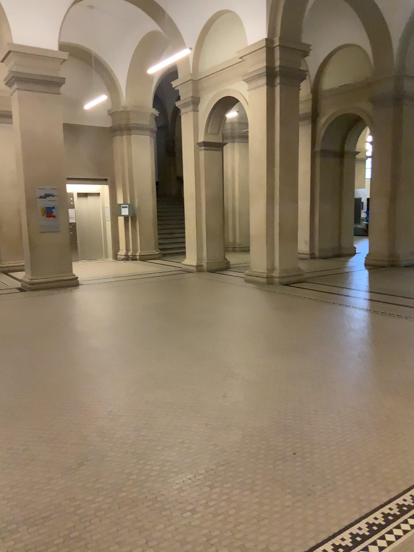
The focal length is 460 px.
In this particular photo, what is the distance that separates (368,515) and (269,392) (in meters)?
1.59

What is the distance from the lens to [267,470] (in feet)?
8.86

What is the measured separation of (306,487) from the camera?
2529mm

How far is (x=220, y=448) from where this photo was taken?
2.96 metres

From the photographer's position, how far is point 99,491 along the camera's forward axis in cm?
253

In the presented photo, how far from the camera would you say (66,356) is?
485 cm

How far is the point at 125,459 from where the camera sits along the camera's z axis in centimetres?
285

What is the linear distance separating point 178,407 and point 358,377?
5.45 feet

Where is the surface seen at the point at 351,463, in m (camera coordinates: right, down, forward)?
(0.87, 1.16, 2.75)

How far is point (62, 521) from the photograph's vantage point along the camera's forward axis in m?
2.30

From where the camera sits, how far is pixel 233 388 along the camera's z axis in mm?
3947

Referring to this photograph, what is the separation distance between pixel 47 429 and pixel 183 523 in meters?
1.43

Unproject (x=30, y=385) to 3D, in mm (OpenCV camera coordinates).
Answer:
(-1562, 1030, 4062)

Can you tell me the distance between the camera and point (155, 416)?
11.3 feet

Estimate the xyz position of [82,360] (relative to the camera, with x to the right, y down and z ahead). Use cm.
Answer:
(-128, 93, 471)
